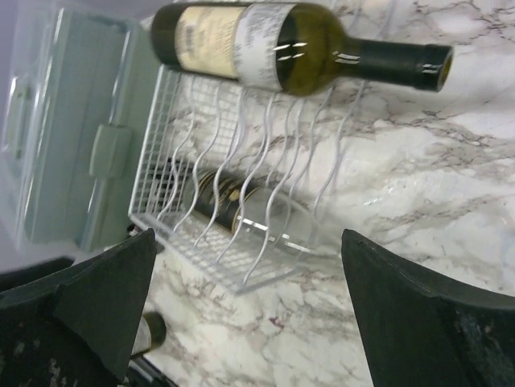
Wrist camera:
Question: If the robot picked up the wine bottle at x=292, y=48, would it need to carry it left or right to reach the wine rack at x=201, y=118?
1: left
2: right
Answer: 1

Question: From the camera's point of view, does the wine bottle need to move closer or farther to get to the wine rack at x=201, y=118?
1: farther
2: closer
Answer: 1

